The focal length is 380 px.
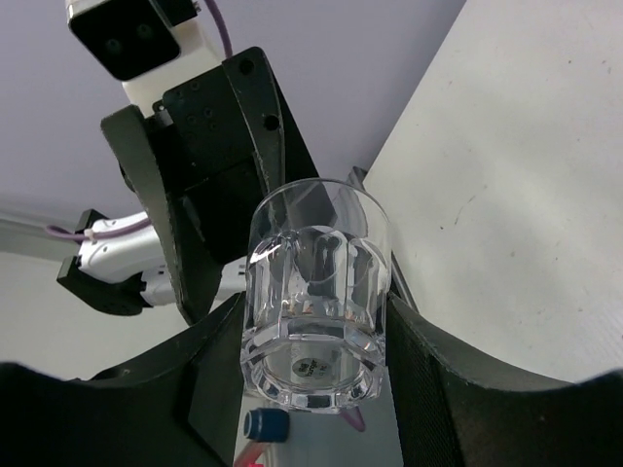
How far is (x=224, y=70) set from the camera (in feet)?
0.61

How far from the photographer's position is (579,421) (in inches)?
1.59

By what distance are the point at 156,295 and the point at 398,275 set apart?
32.8 centimetres

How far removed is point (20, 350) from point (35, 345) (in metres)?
0.08

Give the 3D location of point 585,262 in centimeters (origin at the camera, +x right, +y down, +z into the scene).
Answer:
(22.3, 1.9, 31.6)

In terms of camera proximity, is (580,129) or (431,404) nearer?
(431,404)

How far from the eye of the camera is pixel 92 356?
7.403 feet

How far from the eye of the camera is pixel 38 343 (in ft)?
7.42

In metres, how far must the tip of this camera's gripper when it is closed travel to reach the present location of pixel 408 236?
0.43

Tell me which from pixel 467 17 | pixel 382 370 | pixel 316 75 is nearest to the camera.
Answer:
pixel 382 370

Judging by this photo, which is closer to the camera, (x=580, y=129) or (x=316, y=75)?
(x=580, y=129)

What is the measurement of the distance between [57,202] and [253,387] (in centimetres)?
76.9

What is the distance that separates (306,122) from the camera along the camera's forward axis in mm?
683

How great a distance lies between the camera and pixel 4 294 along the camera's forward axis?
2.41 metres

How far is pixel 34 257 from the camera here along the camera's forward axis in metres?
2.56

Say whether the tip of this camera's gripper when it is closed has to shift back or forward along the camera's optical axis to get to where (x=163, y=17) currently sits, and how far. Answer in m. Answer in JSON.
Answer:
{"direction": "forward", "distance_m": 0.038}

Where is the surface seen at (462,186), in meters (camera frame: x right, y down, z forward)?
(0.179, -0.066, 0.475)

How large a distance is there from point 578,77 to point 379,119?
373mm

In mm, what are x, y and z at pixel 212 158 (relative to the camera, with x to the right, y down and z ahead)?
(-55, -42, 199)

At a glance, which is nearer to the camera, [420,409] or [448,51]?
[420,409]

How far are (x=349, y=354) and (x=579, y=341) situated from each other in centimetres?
28.2

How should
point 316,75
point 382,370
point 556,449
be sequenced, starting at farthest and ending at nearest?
1. point 316,75
2. point 382,370
3. point 556,449

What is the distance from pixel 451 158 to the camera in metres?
0.51

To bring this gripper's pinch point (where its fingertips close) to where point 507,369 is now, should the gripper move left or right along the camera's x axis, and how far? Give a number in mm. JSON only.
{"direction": "right", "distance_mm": 39}

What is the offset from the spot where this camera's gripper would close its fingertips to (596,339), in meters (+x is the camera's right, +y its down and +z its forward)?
(0.218, 0.060, 0.147)

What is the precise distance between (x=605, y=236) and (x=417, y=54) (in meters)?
0.45

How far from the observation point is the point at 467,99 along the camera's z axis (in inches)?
19.69
